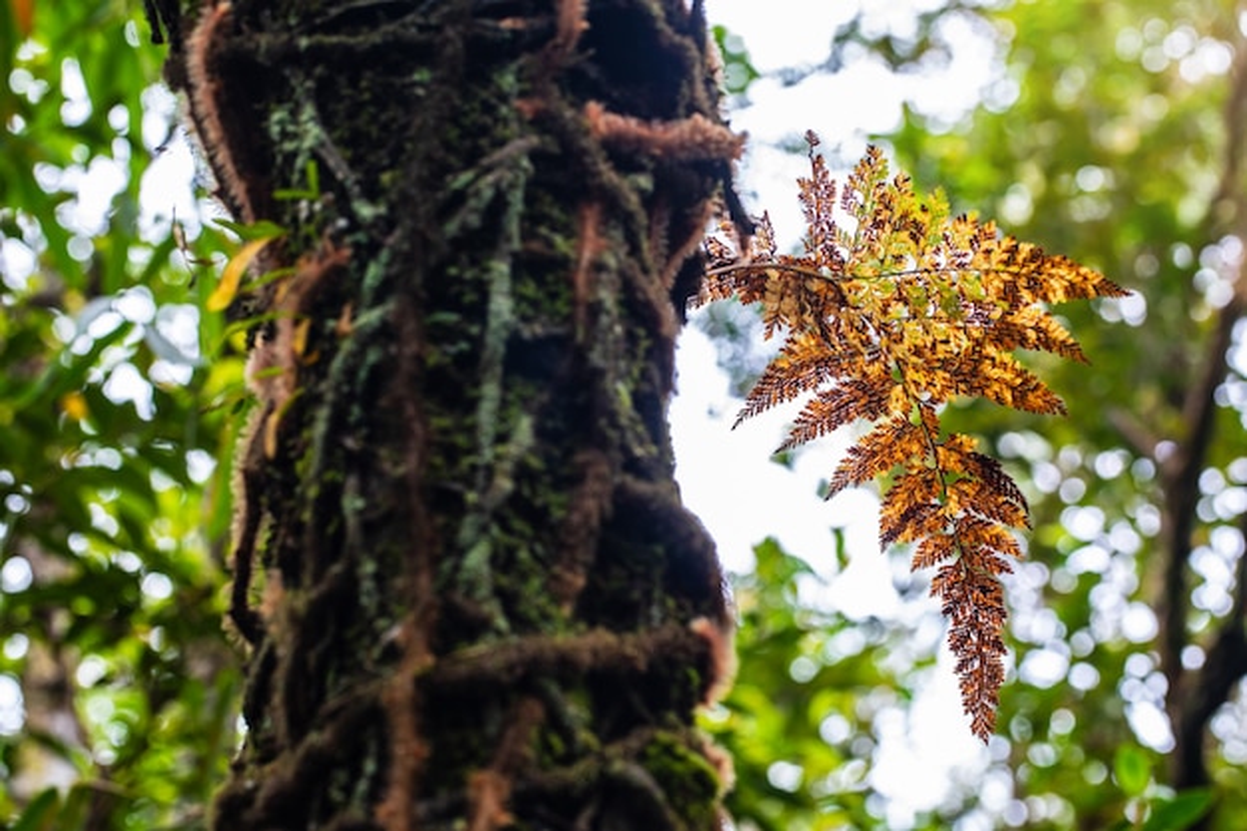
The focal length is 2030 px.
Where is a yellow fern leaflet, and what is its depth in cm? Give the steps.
Location: (905, 361)
Opposite edges: (809, 134), (995, 726)
Size in the image = sqrt((995 - 809)**2 + (726 - 134)**2) = 621 px
True size ~ 25.0 cm
Distance = focal length * true size / size in the image = 2030 * 25.0 / 621 = 81.7 cm
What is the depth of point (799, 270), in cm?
81.9
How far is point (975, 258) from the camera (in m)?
0.810
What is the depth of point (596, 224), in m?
0.725
